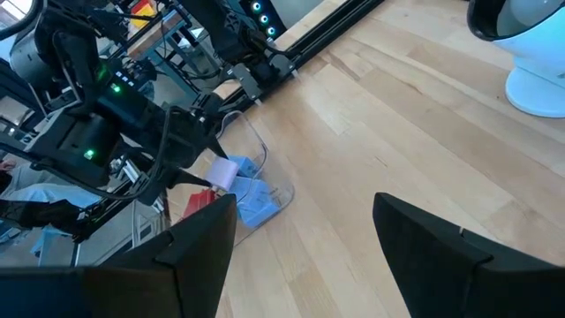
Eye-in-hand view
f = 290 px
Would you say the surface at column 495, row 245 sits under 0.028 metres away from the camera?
nope
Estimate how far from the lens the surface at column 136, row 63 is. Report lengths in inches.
74.8 inches
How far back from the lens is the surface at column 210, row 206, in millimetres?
93 millimetres
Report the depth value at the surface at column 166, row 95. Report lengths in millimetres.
2341 millimetres
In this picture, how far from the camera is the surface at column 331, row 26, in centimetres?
67.9 centimetres
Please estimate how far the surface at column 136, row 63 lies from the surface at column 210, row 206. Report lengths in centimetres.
214.0 centimetres
